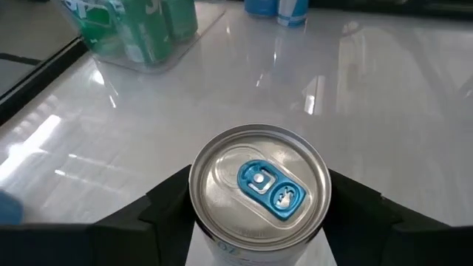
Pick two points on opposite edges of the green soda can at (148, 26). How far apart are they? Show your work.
Real size ≈ 6.0 cm
Endpoints: (120, 35), (165, 22)
Apparent size = sqrt((165 - 120)^2 + (35 - 22)^2) = 47 px
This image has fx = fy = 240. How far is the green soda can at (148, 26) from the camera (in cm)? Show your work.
Distance from the camera = focal length * real size / apparent size = 240 * 6.0 / 47 = 30.6 cm
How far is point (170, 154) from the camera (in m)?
0.256
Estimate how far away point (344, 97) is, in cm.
29.7
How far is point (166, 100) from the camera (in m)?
0.307
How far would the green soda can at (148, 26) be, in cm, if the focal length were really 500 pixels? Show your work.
Distance from the camera = focal length * real size / apparent size = 500 * 6.0 / 47 = 63.8 cm
